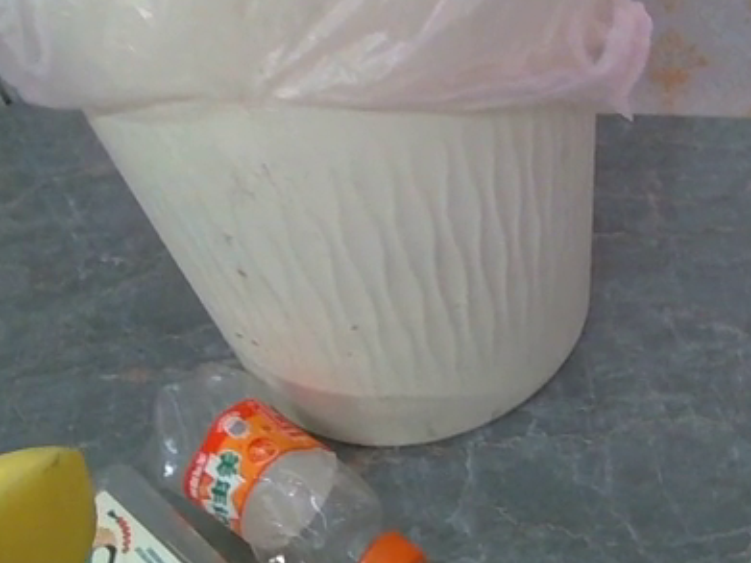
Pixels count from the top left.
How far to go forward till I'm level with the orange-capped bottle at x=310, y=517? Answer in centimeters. 15.7 centimeters
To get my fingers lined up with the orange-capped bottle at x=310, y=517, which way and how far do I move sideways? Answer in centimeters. 6.4 centimeters left
